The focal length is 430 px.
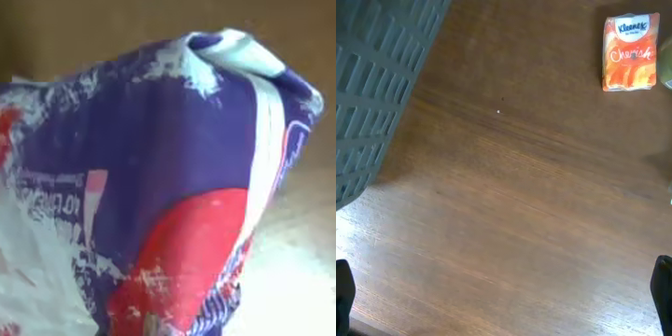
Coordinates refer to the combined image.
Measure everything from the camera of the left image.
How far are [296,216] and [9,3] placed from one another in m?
0.212

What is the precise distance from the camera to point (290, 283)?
0.287m

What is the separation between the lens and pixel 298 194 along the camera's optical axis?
281mm

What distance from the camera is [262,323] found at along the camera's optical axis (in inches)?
11.21

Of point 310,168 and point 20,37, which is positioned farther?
point 310,168

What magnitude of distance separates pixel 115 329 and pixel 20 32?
0.195 m

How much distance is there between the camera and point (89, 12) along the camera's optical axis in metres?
0.236

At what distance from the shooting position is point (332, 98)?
0.280m

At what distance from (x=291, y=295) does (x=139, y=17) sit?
200mm

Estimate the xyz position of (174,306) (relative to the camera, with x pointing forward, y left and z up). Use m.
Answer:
(0.074, -0.001, -0.024)

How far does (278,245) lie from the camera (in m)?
0.282

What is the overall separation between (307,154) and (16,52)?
0.185m

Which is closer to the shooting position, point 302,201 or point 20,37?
point 20,37

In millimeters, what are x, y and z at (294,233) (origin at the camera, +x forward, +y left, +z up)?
(283, -81, -43)

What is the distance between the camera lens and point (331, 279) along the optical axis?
0.295 metres

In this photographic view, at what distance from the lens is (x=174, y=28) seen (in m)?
0.249

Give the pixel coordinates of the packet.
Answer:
(127, 220)

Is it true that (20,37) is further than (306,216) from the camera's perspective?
No
